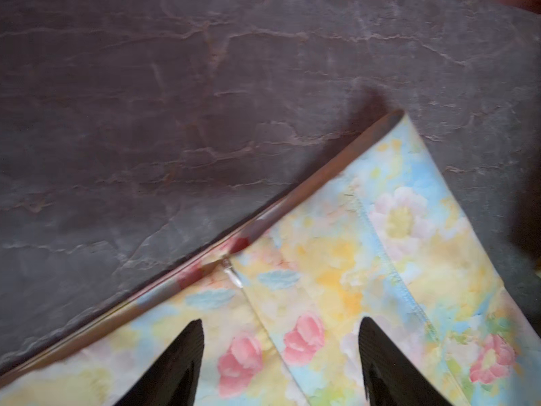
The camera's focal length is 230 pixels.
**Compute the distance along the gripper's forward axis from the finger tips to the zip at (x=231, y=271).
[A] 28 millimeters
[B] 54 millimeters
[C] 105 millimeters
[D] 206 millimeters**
B

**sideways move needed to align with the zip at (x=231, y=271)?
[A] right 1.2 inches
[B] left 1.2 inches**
B

